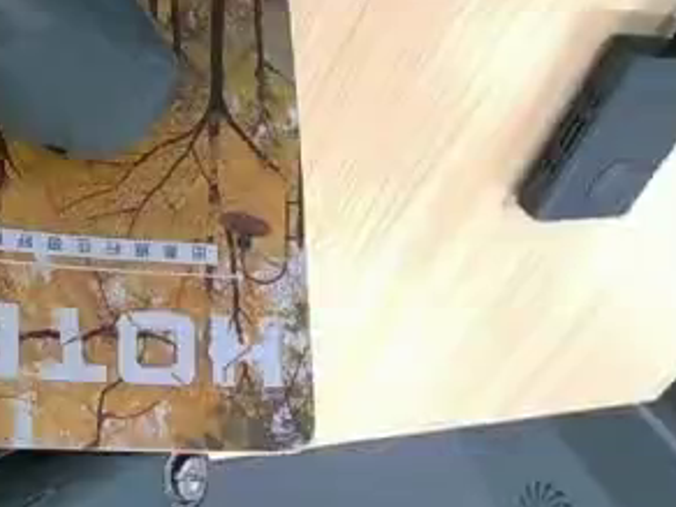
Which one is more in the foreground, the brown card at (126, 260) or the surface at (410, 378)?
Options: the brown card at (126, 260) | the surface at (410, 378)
the brown card at (126, 260)
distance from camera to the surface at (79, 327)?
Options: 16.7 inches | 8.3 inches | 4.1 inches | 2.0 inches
4.1 inches
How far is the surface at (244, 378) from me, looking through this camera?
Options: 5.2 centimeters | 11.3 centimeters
11.3 centimeters
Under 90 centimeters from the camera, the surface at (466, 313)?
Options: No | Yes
Yes
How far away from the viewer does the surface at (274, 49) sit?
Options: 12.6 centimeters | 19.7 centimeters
12.6 centimeters
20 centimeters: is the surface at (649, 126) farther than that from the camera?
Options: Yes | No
Yes
